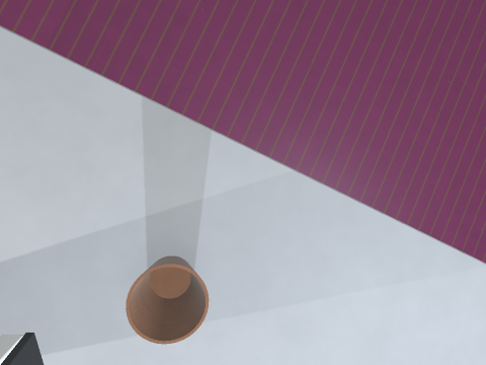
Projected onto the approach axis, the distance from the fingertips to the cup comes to 11.5 inches.
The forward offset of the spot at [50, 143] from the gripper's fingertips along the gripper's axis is 13.6 inches.
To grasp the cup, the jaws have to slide left.
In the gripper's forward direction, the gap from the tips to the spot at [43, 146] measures 13.5 inches.
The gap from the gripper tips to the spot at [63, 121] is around 17.1 inches.
